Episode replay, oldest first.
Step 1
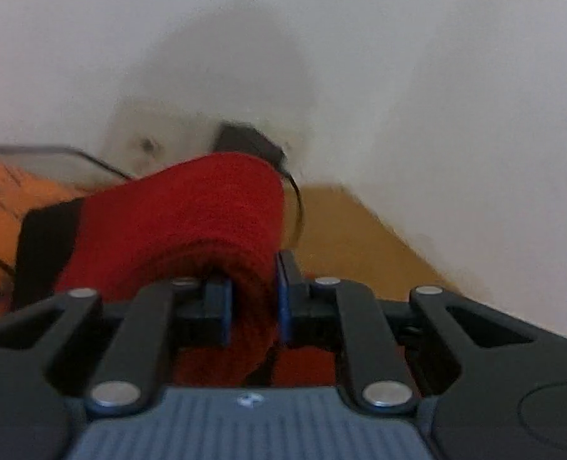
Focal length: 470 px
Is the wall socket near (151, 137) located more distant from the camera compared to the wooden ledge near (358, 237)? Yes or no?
no
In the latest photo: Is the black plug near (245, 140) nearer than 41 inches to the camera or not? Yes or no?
yes
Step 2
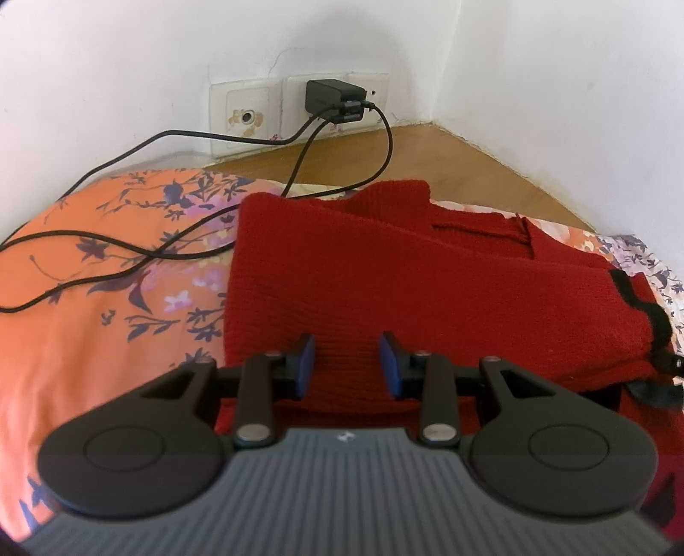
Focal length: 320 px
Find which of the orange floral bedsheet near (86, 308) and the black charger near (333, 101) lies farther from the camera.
the black charger
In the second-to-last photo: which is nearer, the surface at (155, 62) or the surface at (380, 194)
the surface at (155, 62)
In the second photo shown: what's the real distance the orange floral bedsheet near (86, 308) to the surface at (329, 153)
about 13 inches
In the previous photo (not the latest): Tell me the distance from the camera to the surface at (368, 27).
about 20 inches
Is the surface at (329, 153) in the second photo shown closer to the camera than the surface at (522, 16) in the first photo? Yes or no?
yes
